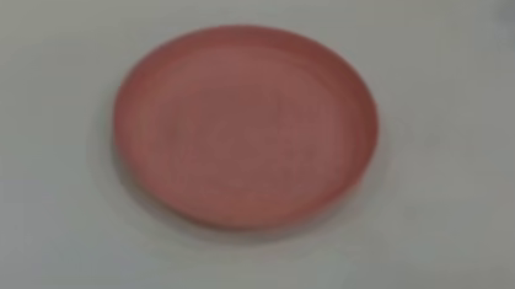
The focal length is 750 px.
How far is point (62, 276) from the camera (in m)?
0.51
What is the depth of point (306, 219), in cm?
53.4
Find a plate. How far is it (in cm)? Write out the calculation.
Pixel: (245, 126)
Endpoints: (113, 127), (377, 127)
Apparent size = 377 − 113 = 264 px
True size ≈ 19.6 cm
Distance = focal length × true size / apparent size = 750 × 19.6 / 264 = 55.7 cm
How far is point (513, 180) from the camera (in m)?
0.56
